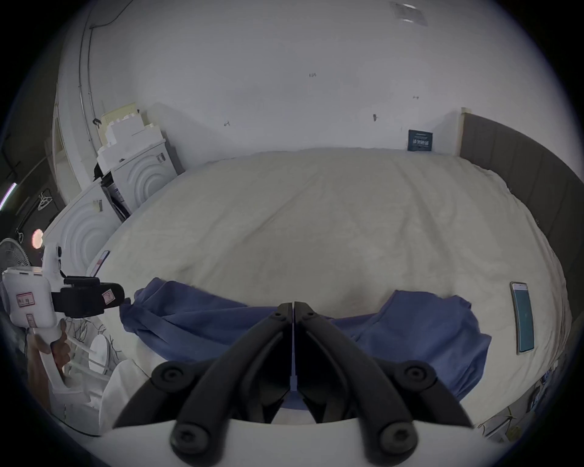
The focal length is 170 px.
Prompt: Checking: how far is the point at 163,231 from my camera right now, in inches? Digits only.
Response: 19.9

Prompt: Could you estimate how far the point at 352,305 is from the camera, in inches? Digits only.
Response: 9.5

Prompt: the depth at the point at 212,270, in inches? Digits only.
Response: 13.3

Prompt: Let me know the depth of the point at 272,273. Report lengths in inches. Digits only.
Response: 12.3

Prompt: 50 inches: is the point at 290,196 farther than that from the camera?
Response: no

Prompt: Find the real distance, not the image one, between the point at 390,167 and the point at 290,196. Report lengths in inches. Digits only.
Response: 16.8

